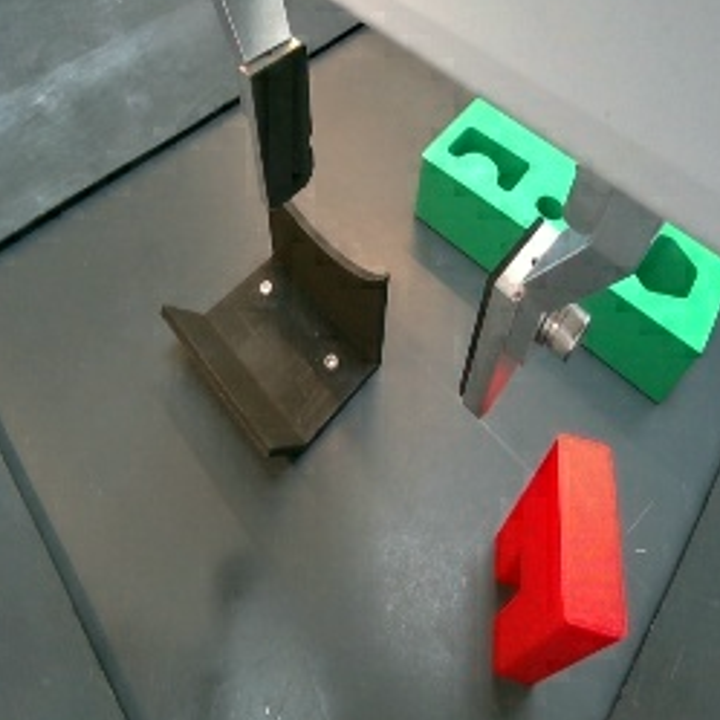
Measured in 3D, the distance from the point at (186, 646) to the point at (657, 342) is 33.8 centimetres.
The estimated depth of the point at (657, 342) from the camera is 31.3 centimetres.
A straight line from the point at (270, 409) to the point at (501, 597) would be 17.3 centimetres long.
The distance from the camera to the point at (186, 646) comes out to 25.6 centimetres.
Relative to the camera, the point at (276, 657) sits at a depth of 25.5 centimetres.
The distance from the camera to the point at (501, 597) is 27.4 centimetres.
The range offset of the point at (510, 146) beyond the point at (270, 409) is 7.6 centimetres.
